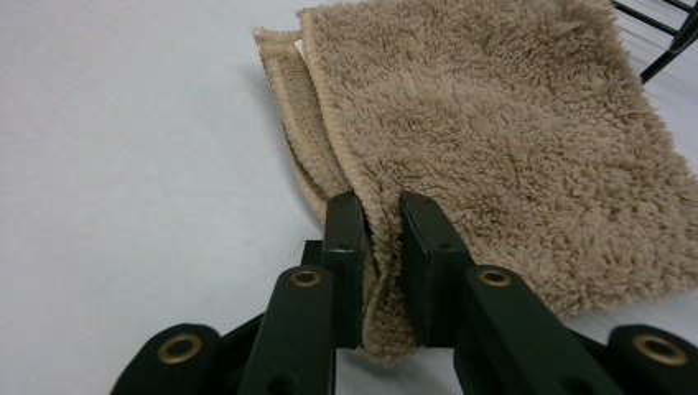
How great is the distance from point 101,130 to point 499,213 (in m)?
0.141

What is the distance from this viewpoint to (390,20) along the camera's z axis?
13.7 centimetres

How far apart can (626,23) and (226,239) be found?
21.9 cm

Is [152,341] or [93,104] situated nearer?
[152,341]

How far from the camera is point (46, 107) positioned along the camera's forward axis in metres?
0.134

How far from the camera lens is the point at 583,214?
10.6 centimetres

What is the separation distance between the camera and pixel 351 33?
13.6cm

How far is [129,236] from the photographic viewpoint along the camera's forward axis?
4.47 inches

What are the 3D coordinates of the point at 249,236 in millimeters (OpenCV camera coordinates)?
(-32, 13, 117)

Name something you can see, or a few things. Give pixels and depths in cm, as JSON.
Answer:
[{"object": "towel", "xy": [525, 140], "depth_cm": 12.0}]

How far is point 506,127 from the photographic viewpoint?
0.123m

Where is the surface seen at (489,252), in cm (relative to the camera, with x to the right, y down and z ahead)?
(3.9, 1.5, 9.9)

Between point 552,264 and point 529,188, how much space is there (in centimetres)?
2.5

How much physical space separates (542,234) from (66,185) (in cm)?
15.3

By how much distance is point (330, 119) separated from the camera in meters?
0.117

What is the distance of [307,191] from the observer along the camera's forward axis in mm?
106

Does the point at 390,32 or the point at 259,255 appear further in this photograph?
the point at 390,32

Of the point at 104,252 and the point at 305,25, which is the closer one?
the point at 104,252
